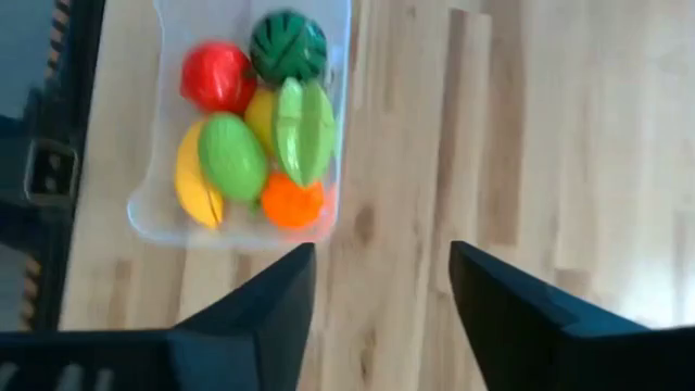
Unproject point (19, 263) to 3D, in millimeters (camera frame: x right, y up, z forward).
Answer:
(-284, -57, 299)

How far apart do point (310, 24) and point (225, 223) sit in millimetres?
187

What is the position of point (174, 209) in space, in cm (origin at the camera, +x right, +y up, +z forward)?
(-16.1, -1.1, 31.9)

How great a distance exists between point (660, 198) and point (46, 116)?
0.619 m

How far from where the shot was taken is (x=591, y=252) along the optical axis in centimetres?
37.7

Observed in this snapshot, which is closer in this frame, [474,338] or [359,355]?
[474,338]

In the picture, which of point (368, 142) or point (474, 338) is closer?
point (474, 338)

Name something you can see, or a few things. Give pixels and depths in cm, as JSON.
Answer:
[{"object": "red fruit", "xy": [215, 74], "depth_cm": 27.4}, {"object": "small watermelon", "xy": [289, 43], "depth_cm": 27.8}, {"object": "yellow banana", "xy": [194, 186], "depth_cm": 26.9}]

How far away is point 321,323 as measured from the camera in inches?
13.21

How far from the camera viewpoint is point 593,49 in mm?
384

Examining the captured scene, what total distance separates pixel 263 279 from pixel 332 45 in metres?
0.318

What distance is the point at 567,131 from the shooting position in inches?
14.82

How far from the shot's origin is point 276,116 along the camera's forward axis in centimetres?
26.3

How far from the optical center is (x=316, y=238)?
0.334 m

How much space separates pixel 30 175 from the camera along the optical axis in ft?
0.841

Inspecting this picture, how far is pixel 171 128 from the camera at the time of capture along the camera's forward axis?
0.326 metres

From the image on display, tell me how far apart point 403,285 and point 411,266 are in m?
0.020
